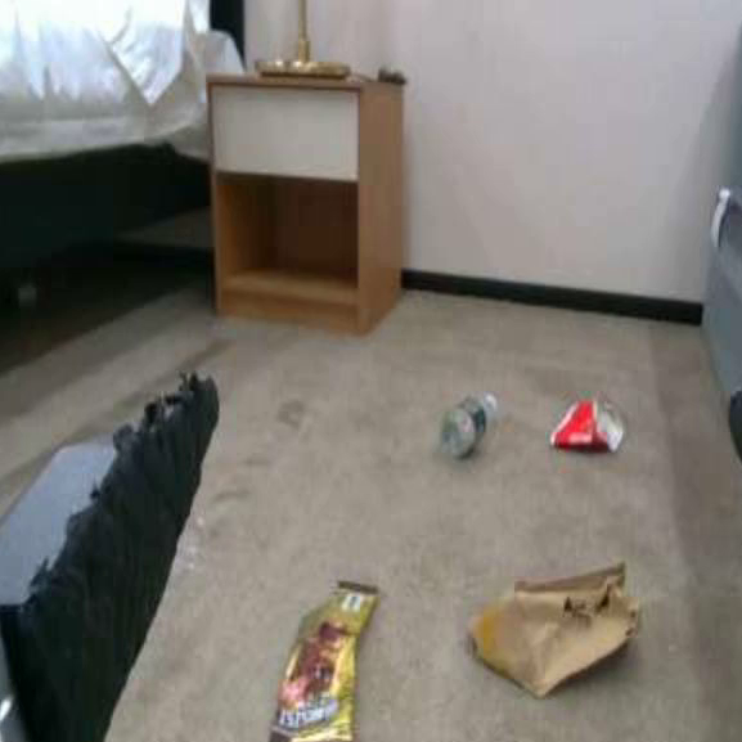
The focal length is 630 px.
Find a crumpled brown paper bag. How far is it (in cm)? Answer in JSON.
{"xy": [557, 626], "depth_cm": 65.7}
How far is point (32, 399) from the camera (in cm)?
115.9
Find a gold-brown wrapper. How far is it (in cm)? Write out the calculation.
Location: (324, 671)
Edge pixels: (287, 663), (357, 675)
Apparent span = sqrt((357 - 287)^2 + (675 - 663)^2) = 71 px
Real span: about 7.3 cm
Depth = focal length * real span / apparent span = 630 * 7.3 / 71 = 64.8 cm
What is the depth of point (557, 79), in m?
1.637
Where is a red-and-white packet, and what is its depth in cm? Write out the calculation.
Location: (590, 425)
Edge pixels: (557, 425), (624, 425)
Apparent span = 624 - 557 = 67 px
Real span: about 12.3 cm
Depth = focal length * real span / apparent span = 630 * 12.3 / 67 = 115.7 cm
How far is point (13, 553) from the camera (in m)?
0.078
